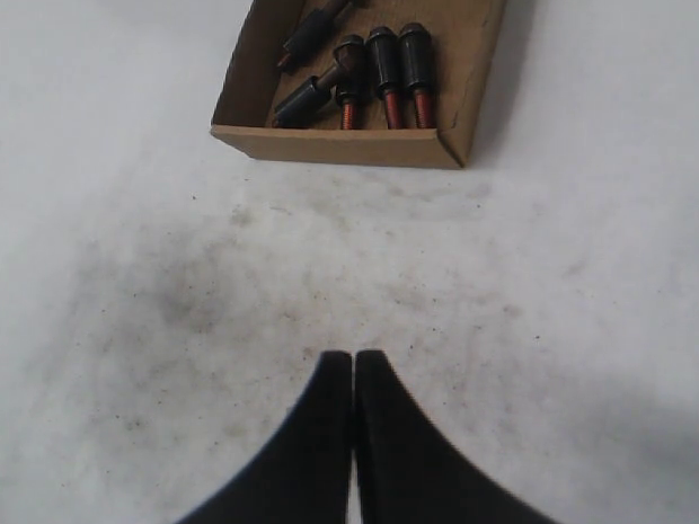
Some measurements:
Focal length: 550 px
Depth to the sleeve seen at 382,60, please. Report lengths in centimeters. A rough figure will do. 31
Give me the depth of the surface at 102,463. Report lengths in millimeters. 340
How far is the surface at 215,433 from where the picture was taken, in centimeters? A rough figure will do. 31
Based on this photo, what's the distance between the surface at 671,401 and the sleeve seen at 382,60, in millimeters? 221
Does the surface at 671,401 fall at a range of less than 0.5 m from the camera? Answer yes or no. yes
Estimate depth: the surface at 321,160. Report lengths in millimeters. 328
